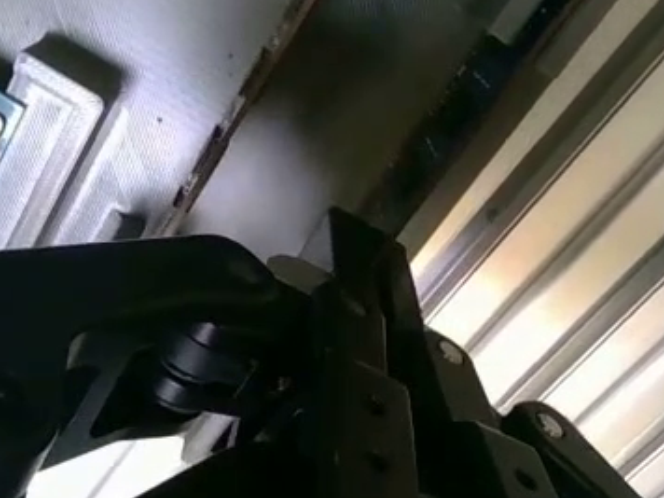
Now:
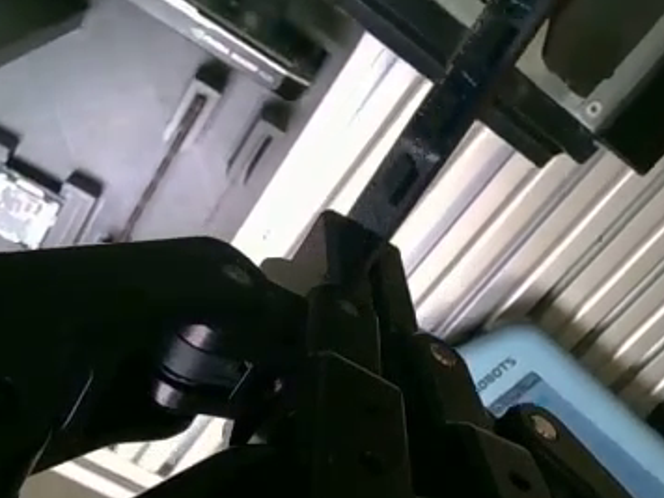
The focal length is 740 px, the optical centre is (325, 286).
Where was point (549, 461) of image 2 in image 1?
on the gripper
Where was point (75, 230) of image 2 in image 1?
[54, 191]
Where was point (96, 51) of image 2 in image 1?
out of view
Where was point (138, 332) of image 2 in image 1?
on the gripper
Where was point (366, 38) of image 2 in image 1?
out of view
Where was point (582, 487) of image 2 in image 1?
on the gripper
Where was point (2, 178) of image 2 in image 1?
out of view
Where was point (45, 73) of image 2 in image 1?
out of view
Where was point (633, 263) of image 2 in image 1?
out of view
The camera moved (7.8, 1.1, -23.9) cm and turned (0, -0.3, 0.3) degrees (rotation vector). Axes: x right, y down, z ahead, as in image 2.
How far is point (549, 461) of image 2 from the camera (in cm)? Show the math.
Same point in image 1: it moves with the camera, so can't triangulate
Estimated depth ≈ 10.4 cm
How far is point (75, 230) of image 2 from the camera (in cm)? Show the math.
Same point in image 1: (54, 191)
Lens distortion: small
Corrected for the turn = (54, 191) rotated by (0, 0.3, -0.3) degrees = (58, 193)
Parallax in y = 193 - 230 = -37 px
Pixels from centre = 193 - 286 = -93 px
Depth = (focal length · move down - pixels from centre · move ahead) / parallax = (740 · 1.1 - (-93) · (-23.9)) / (-37) = (814 - 2222.7) / (-37) = -1408.7 / (-37) = 38.1 cm
